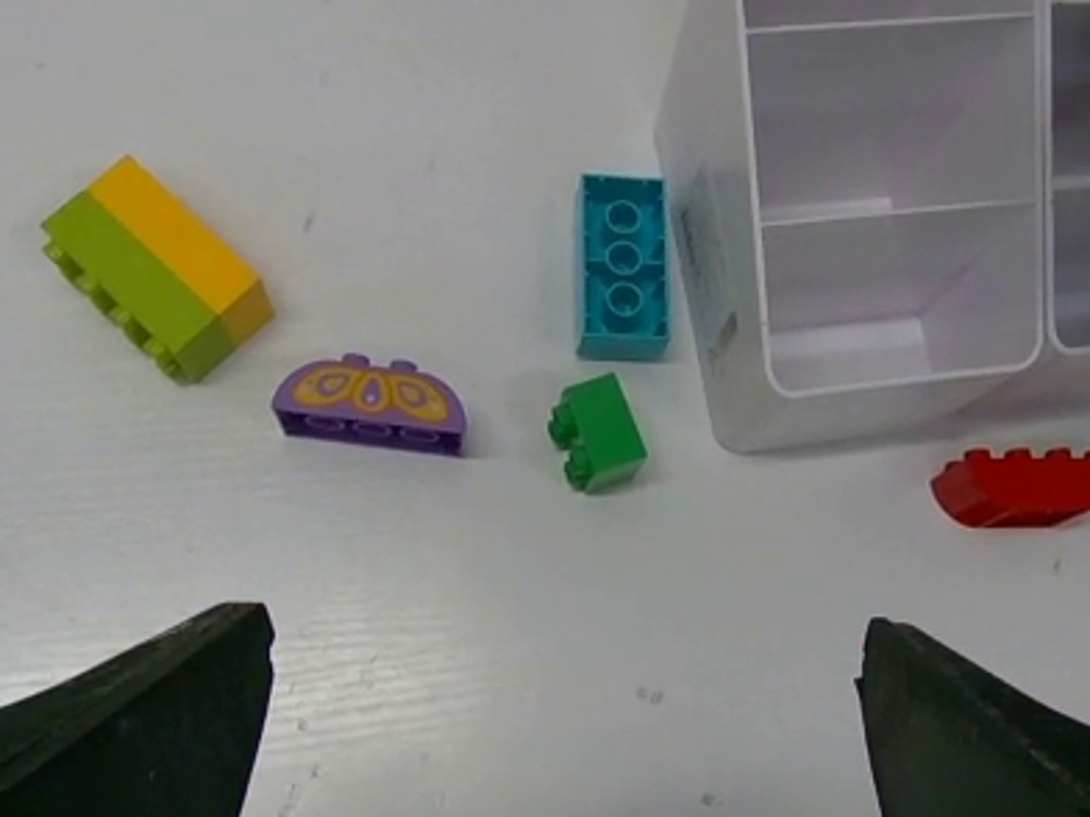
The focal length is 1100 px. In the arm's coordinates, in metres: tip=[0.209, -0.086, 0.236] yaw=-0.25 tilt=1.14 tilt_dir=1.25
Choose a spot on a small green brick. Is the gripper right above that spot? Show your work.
Small green brick: at (593, 429)
Where the gripper would land: (482, 732)
Offset right in the image ~ 0.032 m
Offset up in the image ~ 0.099 m
Image right, in the arm's axes = (cos(yaw), sin(yaw)) = (cos(-0.25), sin(-0.25)) = (0.969, -0.247)
Image up, in the arm's axes = (-sin(yaw), cos(yaw)) = (0.247, 0.969)
Move = offset right * image right + offset up * image up = 0.032 * (0.969, -0.247) + 0.099 * (0.247, 0.969) = (0.055, 0.088) m
Goal = tip + move = (0.209, -0.086) + (0.055, 0.088) = (0.264, 0.002) m
Length of the move = sqrt(0.055**2 + 0.088**2) = 0.104 m
Lined up (within 0.02 m)? 0.104 >= 0.02, so no
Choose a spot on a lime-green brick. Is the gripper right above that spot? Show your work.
Lime-green brick: at (107, 262)
Where the gripper would land: (482, 732)
Offset right in the image ~ -0.130 m
Offset up in the image ~ 0.146 m
Image right, in the arm's axes = (cos(yaw), sin(yaw)) = (cos(-0.25), sin(-0.25)) = (0.969, -0.247)
Image up, in the arm's axes = (-sin(yaw), cos(yaw)) = (0.247, 0.969)
Move = offset right * image right + offset up * image up = -0.130 * (0.969, -0.247) + 0.146 * (0.247, 0.969) = (-0.090, 0.174) m
Goal = tip + move = (0.209, -0.086) + (-0.090, 0.174) = (0.119, 0.088) m
Length of the move = sqrt((-0.090)**2 + 0.174**2) = 0.196 m
Lined up (within 0.02 m)? 0.196 >= 0.02, so no
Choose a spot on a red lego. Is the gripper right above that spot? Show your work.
Red lego: at (1021, 490)
Where the gripper would land: (482, 732)
Offset right in the image ~ 0.184 m
Offset up in the image ~ 0.085 m
Image right, in the arm's axes = (cos(yaw), sin(yaw)) = (cos(-0.25), sin(-0.25)) = (0.969, -0.247)
Image up, in the arm's axes = (-sin(yaw), cos(yaw)) = (0.247, 0.969)
Move = offset right * image right + offset up * image up = 0.184 * (0.969, -0.247) + 0.085 * (0.247, 0.969) = (0.199, 0.037) m
Goal = tip + move = (0.209, -0.086) + (0.199, 0.037) = (0.408, -0.049) m
Length of the move = sqrt(0.199**2 + 0.037**2) = 0.202 m
Lined up (within 0.02 m)? 0.202 >= 0.02, so no
